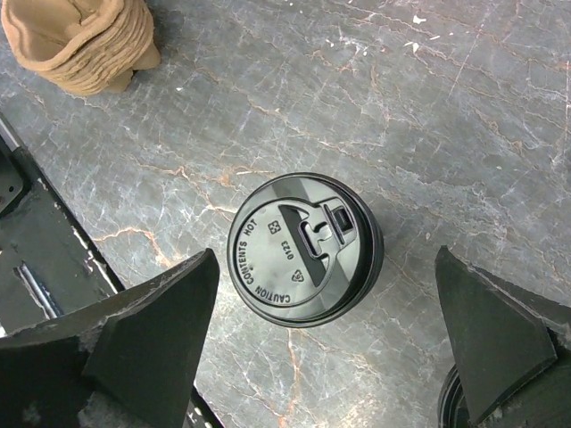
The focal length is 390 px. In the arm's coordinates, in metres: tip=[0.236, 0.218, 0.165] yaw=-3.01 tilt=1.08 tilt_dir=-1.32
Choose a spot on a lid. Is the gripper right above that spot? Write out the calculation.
Lid: at (304, 251)
Spot straight below the gripper: (348, 264)
Error right in the picture: about -0.024 m
Error up in the picture: about 0.007 m
Picture right, in the arm's axes = (cos(yaw), sin(yaw)) = (cos(-3.01), sin(-3.01)) = (-0.991, -0.131)
Picture up, in the arm's axes = (-sin(yaw), cos(yaw)) = (0.131, -0.991)
Move = error right * picture right + error up * picture up = -0.024 * (-0.991, -0.131) + 0.007 * (0.131, -0.991) = (0.025, -0.004) m
Goal = tip + move = (0.236, 0.218) + (0.025, -0.004) = (0.261, 0.214) m
Length of the move = sqrt(0.025^2 + (-0.004)^2) = 0.025 m
Lined up (within 0.02 m)? 0.025 >= 0.02, so no
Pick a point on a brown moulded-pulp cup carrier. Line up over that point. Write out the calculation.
Brown moulded-pulp cup carrier: at (80, 40)
Spot straight below the gripper: (348, 264)
Error right in the picture: about -0.210 m
Error up in the picture: about 0.174 m
Picture right, in the arm's axes = (cos(yaw), sin(yaw)) = (cos(-3.01), sin(-3.01)) = (-0.991, -0.131)
Picture up, in the arm's axes = (-sin(yaw), cos(yaw)) = (0.131, -0.991)
Move = error right * picture right + error up * picture up = -0.210 * (-0.991, -0.131) + 0.174 * (0.131, -0.991) = (0.231, -0.145) m
Goal = tip + move = (0.236, 0.218) + (0.231, -0.145) = (0.467, 0.073) m
Length of the move = sqrt(0.231^2 + (-0.145)^2) = 0.273 m
Lined up before moving (within 0.02 m)? 0.273 >= 0.02, so no
